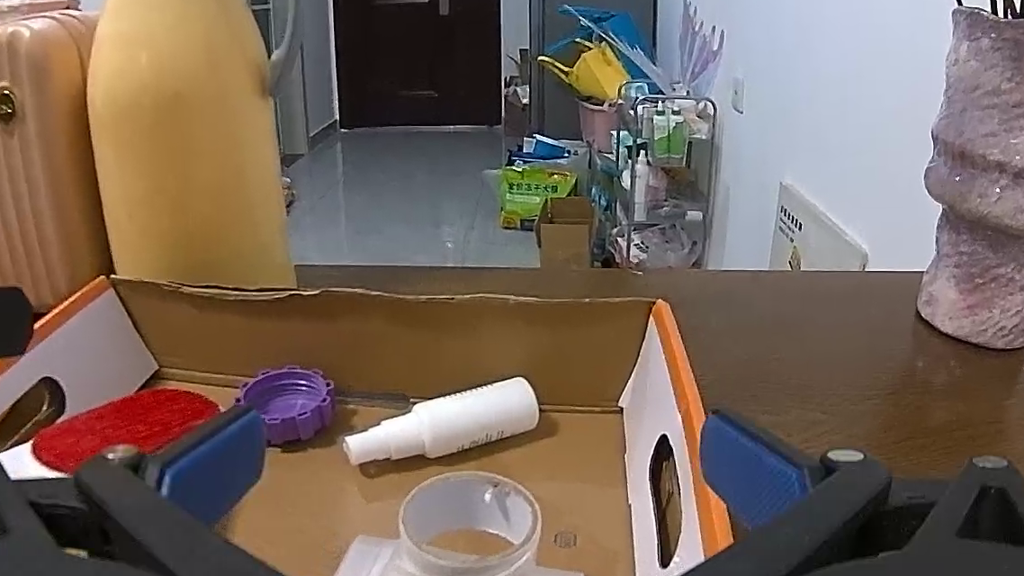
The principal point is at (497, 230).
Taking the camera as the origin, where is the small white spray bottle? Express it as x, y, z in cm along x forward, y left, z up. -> (31.3, 1.9, -8.0)
